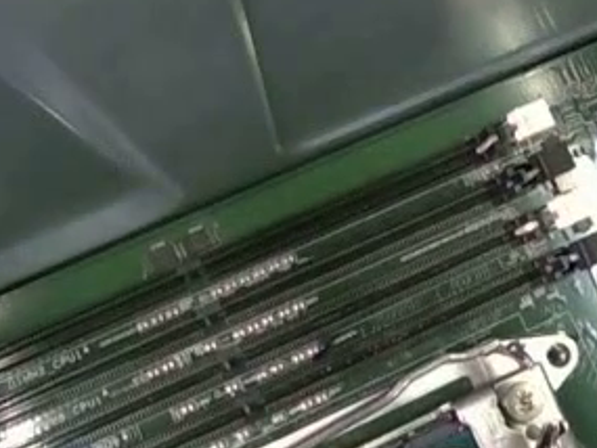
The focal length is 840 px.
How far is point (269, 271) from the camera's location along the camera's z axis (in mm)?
184

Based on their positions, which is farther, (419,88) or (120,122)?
(419,88)

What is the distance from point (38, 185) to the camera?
0.14 m

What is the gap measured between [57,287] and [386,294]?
7.0cm

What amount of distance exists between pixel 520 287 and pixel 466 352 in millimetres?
19

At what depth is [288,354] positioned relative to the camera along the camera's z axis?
0.18 metres

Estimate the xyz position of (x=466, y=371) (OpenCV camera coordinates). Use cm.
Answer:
(3.7, 3.2, 17.9)

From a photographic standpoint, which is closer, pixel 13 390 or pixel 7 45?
pixel 7 45

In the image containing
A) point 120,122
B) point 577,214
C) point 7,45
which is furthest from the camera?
point 577,214

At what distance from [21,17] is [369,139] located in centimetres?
11.4

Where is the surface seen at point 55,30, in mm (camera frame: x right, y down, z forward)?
(-23, -19, 86)

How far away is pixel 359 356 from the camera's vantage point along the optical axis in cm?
18.1

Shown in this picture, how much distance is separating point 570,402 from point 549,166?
0.178 feet

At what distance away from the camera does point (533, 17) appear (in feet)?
0.52

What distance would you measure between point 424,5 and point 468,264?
73 mm

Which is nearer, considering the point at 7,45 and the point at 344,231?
the point at 7,45

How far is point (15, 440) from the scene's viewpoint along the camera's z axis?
18.1cm

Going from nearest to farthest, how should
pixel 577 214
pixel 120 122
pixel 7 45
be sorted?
1. pixel 7 45
2. pixel 120 122
3. pixel 577 214

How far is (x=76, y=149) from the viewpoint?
0.413 ft

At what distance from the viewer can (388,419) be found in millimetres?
178

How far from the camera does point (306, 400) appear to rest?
0.593 ft

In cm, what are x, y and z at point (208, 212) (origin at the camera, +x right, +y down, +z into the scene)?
(-1.9, -0.2, 18.7)

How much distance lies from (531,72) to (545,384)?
72 mm
